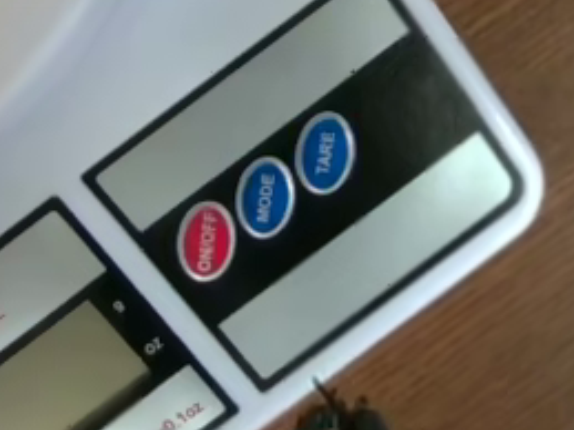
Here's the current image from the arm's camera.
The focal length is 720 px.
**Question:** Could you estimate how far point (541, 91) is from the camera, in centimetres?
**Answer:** Roughly 15.5 cm.

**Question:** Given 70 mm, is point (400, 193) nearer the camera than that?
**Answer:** no

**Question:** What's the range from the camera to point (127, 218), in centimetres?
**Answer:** I'd estimate 14.1 cm.

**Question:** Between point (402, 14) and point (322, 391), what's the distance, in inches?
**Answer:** The distance is about 3.3 in.

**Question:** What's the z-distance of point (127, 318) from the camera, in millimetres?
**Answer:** Depth: 145 mm.

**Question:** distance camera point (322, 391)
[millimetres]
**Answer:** 163 mm or so.

